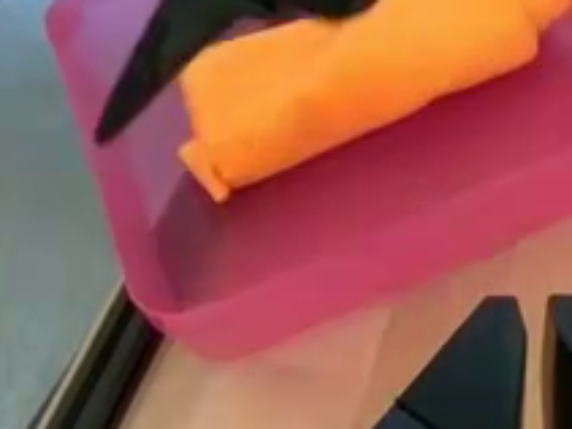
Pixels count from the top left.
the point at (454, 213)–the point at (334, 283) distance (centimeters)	5.9
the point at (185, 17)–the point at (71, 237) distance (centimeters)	138.8
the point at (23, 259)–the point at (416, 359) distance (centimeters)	132.8
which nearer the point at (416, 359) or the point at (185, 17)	point at (185, 17)
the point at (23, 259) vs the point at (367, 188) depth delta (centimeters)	118.4
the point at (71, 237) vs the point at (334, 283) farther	point at (71, 237)
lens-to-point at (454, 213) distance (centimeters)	35.4
